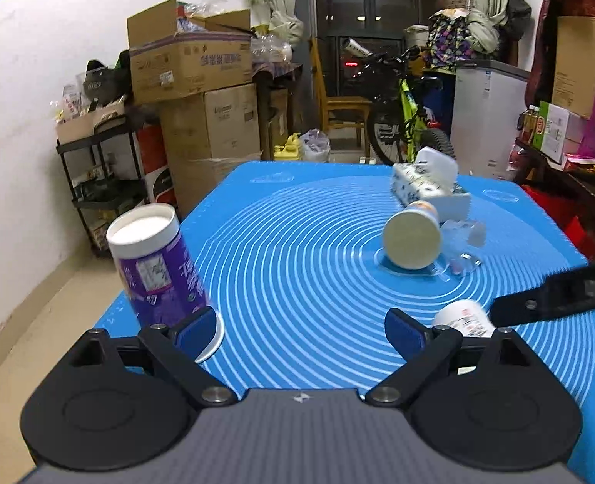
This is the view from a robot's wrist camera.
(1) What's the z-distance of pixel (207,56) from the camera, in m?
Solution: 0.819 m, roughly.
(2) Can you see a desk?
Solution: Yep
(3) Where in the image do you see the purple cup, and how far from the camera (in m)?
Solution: (159,267), 0.179 m
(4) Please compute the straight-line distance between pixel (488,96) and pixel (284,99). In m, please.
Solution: Around 1.193 m.
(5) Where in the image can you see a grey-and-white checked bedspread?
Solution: The camera can't see the grey-and-white checked bedspread from here.
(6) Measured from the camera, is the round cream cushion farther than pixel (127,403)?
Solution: This image doesn't seem to have a round cream cushion in it.
